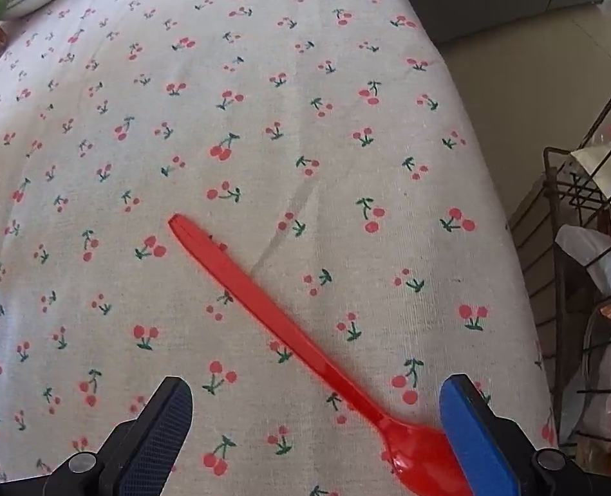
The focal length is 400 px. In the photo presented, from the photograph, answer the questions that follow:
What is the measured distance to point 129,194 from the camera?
20.4 cm

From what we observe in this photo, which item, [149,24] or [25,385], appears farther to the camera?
[149,24]

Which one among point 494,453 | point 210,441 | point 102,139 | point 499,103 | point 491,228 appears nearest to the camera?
point 494,453

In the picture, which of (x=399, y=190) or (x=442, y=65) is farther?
(x=442, y=65)

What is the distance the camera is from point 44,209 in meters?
0.21

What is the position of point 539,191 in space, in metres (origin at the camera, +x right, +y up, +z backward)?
(0.213, 0.055, -0.316)

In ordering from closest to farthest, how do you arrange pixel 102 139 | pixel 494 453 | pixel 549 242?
1. pixel 494 453
2. pixel 102 139
3. pixel 549 242

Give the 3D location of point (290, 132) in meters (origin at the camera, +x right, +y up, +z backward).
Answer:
(-0.008, 0.062, -0.206)

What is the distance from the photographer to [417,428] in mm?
140

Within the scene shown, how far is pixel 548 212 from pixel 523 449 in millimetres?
283

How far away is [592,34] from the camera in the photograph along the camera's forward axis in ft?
2.04

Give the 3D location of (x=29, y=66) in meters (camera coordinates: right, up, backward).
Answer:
(-0.246, 0.167, -0.265)

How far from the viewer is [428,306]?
0.533 ft

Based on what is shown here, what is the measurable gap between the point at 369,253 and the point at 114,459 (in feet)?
0.44

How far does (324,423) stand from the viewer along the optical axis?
5.93 inches

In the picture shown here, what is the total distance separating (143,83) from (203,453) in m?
0.23

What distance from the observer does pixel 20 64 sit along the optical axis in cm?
27.0

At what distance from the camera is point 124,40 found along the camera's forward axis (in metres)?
0.26

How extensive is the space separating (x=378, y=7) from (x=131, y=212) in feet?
0.69

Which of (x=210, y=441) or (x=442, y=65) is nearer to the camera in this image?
(x=210, y=441)

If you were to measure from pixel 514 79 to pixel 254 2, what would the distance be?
1.731 ft

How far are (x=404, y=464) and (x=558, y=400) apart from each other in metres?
0.18

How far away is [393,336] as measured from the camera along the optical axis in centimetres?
16.0
